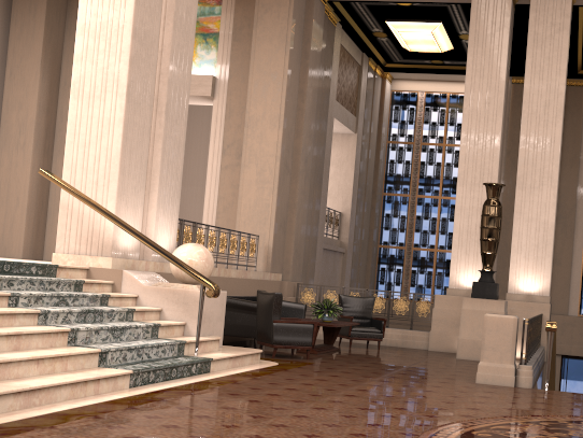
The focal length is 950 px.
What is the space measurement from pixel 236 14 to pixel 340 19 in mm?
2636

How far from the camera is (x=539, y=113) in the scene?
15989 millimetres

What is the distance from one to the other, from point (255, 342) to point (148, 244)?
16.1 ft

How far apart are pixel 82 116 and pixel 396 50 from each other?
12177 millimetres

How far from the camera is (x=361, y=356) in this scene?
44.0 ft

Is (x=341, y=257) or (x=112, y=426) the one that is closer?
(x=112, y=426)

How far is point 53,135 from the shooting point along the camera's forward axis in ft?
60.9

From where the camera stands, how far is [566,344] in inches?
849

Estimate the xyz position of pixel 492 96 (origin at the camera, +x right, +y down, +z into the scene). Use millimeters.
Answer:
(3472, -2125, 16248)

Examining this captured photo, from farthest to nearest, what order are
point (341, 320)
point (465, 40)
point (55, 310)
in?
point (465, 40), point (341, 320), point (55, 310)

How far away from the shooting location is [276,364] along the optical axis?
36.8ft

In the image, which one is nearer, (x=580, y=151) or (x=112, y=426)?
(x=112, y=426)

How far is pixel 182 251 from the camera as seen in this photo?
1087cm

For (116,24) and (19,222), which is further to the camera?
(19,222)

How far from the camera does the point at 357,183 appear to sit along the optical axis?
2218cm

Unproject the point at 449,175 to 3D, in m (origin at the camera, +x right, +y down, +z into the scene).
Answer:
(3.98, -1.09, 23.71)

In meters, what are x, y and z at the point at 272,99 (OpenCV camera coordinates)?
(-0.31, -2.07, 16.65)

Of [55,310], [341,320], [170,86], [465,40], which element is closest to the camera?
[55,310]

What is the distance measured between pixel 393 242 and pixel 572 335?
510 cm

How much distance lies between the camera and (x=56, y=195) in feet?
60.7

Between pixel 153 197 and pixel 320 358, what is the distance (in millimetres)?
3008

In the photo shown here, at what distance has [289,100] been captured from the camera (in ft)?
55.3

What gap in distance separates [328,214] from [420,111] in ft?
16.1
